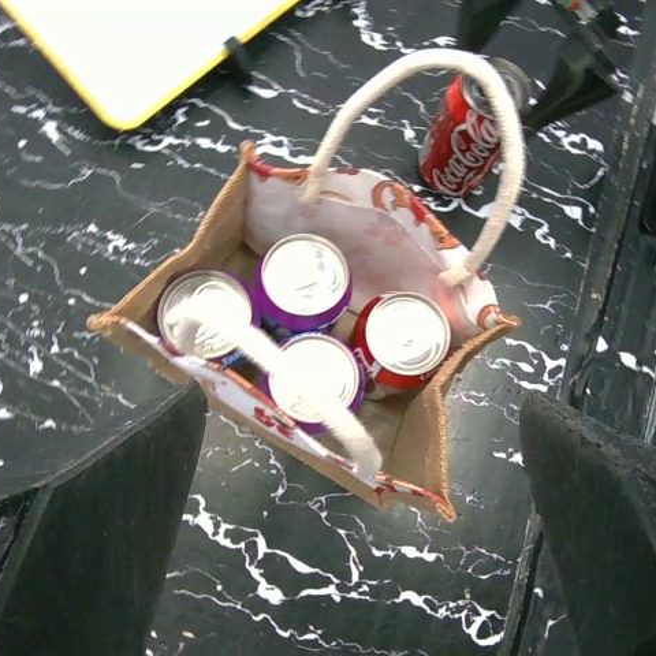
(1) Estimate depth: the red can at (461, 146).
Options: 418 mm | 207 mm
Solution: 418 mm
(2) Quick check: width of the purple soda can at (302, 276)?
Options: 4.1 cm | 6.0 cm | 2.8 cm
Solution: 6.0 cm
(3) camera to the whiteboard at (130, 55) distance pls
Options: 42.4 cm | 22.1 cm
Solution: 42.4 cm
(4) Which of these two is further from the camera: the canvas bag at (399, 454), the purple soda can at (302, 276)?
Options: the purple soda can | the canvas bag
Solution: the canvas bag
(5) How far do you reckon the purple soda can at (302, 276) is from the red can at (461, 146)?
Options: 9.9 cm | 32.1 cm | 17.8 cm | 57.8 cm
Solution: 17.8 cm
